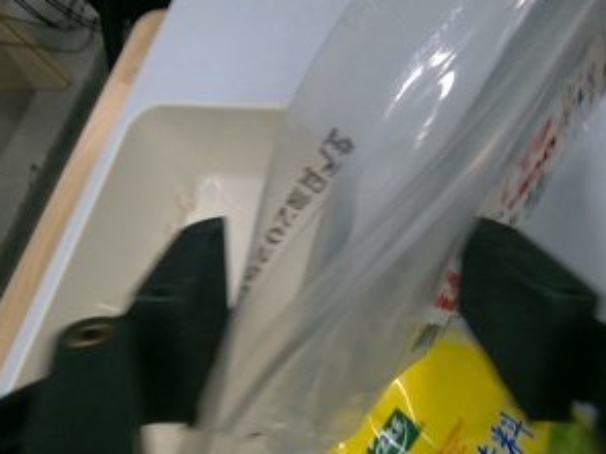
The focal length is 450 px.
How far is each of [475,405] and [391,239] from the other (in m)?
0.211

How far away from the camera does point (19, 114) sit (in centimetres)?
152.6

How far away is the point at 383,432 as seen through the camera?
26.0cm

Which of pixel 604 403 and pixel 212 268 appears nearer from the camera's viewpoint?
pixel 604 403

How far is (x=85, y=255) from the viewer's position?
287 millimetres

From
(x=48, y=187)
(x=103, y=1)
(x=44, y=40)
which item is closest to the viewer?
(x=103, y=1)

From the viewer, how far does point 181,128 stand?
32.6cm

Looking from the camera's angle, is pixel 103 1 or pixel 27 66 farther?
pixel 27 66

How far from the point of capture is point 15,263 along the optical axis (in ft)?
4.095

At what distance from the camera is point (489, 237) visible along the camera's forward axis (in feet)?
0.288

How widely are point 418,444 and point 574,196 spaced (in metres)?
0.189

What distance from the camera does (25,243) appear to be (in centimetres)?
126.8

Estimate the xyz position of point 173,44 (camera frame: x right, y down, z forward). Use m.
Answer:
(-0.142, -0.200, 0.481)

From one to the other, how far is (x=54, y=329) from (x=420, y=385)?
22.2 cm

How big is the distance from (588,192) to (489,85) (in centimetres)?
25.4

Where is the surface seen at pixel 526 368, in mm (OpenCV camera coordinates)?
(37, 23, 73)

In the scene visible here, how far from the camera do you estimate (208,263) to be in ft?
0.276

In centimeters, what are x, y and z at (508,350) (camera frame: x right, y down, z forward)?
(3.6, 2.2, 7.8)

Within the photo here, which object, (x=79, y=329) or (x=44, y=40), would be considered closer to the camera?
(x=79, y=329)

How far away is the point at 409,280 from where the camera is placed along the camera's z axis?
0.285 feet

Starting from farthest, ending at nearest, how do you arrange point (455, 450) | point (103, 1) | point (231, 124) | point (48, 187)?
point (48, 187) → point (103, 1) → point (231, 124) → point (455, 450)

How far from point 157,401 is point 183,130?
0.280 meters
